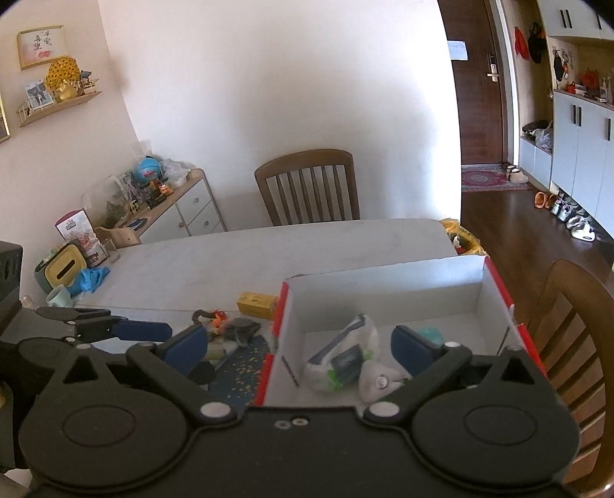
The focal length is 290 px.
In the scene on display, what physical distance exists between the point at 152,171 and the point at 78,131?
0.472m

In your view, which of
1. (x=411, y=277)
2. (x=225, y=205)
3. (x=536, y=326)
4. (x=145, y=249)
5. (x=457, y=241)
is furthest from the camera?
(x=225, y=205)

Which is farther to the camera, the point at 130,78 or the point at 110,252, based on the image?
the point at 130,78

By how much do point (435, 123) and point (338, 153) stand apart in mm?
470

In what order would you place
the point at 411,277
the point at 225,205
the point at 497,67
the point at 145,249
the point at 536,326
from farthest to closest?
the point at 497,67
the point at 225,205
the point at 145,249
the point at 536,326
the point at 411,277

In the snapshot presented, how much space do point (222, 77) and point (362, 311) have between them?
1221 mm

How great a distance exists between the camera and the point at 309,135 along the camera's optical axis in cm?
120.3

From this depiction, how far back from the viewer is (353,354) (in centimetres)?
33.8

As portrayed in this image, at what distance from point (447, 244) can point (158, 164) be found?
1.401 metres

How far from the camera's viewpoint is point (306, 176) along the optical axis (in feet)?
4.189

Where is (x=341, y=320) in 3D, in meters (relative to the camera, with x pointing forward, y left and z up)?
(0.415, -0.059, -0.087)

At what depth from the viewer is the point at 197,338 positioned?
11.4cm

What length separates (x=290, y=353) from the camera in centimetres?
34.8

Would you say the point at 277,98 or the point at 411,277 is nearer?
the point at 411,277

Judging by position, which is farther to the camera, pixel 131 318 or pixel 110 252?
pixel 110 252

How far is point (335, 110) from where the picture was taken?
111.4 centimetres

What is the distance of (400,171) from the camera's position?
1.232m

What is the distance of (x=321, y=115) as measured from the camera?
3.733 ft

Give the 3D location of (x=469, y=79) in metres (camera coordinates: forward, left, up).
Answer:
(1.952, -1.598, 1.738)

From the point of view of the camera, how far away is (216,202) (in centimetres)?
149.7

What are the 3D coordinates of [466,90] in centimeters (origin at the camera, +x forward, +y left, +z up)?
(203.7, -157.0, 163.4)

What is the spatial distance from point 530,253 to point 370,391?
1782mm

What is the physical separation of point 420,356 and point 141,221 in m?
1.173
